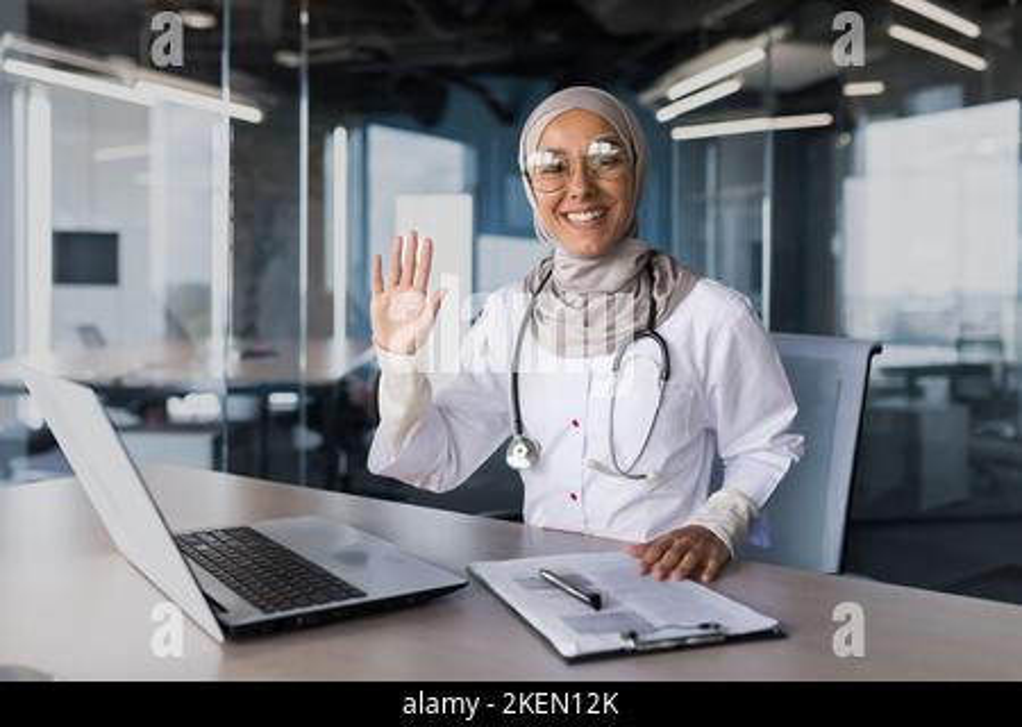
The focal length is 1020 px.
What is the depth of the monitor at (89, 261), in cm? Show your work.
Edges: (52, 258), (119, 258)
Physical span parallel to the image plane ≈ 27.1 cm
Span in the image = 119 − 52 = 67 px
Depth = focal length × physical span / span in the image = 1020 × 27.1 / 67 = 412.6 cm
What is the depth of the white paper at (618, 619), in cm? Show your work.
Edges: (470, 566), (781, 631)
Physical span parallel to the image plane ≈ 29.1 cm
Span in the image = √((781 − 470)² + (631 − 566)²) = 318 px
Depth = focal length × physical span / span in the image = 1020 × 29.1 / 318 = 93.3 cm
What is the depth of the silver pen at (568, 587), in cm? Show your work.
Edges: (540, 568), (603, 606)
Physical span parallel to the image plane ≈ 7.0 cm
Span in the image = √((603 − 540)² + (606 − 568)²) = 74 px
Depth = focal length × physical span / span in the image = 1020 × 7.0 / 74 = 96.5 cm
